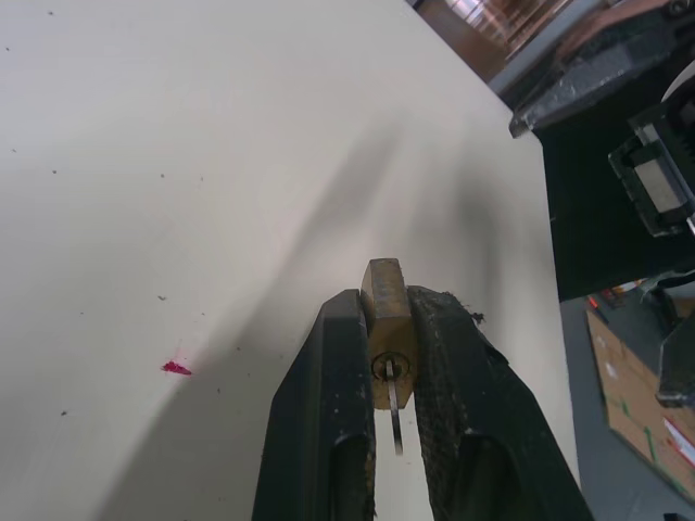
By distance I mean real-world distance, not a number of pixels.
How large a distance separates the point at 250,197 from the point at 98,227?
5.8 cm

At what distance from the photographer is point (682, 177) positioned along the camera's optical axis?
0.128 metres

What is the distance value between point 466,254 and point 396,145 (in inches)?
3.25

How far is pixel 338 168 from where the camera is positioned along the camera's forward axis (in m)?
0.215

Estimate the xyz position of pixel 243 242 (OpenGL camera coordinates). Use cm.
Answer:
(-3.6, 0.7, -14.9)

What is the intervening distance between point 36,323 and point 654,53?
0.180 m

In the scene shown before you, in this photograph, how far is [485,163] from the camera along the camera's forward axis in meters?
0.359

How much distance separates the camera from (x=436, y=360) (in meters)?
0.073

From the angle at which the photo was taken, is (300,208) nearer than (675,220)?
No

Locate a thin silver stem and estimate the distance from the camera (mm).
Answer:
(394, 418), 88 mm

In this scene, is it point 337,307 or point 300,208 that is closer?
point 337,307

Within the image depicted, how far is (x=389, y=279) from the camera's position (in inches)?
3.79

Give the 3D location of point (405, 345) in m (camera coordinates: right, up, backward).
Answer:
(0.012, -0.017, -0.086)

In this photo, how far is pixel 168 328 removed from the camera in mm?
114

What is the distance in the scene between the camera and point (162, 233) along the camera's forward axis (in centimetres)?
12.9

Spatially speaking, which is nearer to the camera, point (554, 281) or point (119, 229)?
point (119, 229)

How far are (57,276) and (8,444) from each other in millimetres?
39

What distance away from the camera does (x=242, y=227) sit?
0.153m
